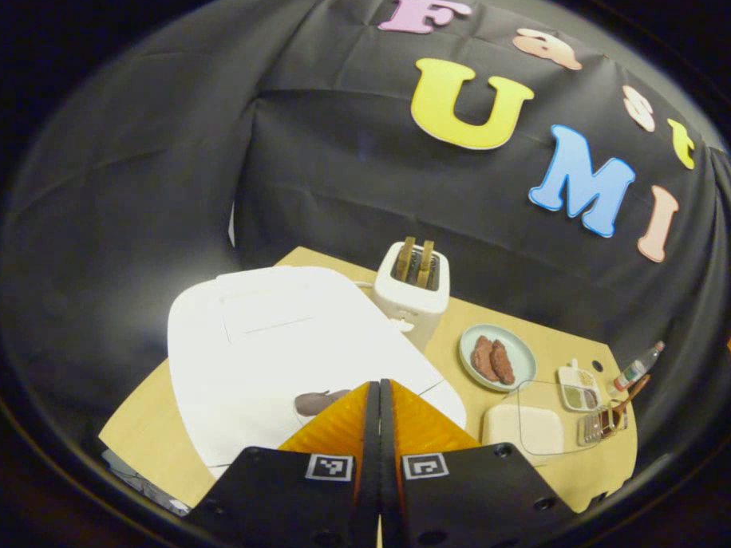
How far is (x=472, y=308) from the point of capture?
0.757 m

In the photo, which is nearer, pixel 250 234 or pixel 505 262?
pixel 505 262

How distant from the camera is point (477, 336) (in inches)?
23.78

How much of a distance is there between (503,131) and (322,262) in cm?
74.3

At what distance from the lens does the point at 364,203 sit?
0.766 meters

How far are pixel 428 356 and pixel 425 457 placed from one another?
0.525 m

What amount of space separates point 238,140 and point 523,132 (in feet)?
2.943

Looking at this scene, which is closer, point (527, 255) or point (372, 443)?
point (372, 443)

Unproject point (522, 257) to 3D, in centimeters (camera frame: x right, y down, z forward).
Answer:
(52.1, -6.3, 73.1)

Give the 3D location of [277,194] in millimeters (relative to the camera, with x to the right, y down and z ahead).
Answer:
(-308, -313, 808)

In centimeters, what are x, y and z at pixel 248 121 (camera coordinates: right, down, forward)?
(-40.5, -58.7, 65.4)

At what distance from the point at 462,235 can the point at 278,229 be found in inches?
25.24

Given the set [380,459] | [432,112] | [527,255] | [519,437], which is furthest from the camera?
[527,255]

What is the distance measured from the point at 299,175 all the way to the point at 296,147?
0.364ft

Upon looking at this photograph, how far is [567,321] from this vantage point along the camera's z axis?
0.791 m

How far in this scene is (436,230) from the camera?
30.00 inches

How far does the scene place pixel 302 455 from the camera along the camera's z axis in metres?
0.062

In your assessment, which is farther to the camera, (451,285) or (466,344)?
(451,285)

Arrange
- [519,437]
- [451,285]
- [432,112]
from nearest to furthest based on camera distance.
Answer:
1. [519,437]
2. [432,112]
3. [451,285]

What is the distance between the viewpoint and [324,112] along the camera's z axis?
2.013ft

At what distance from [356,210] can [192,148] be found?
57.7 centimetres

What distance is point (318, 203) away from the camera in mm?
800

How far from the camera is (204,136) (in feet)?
1.797
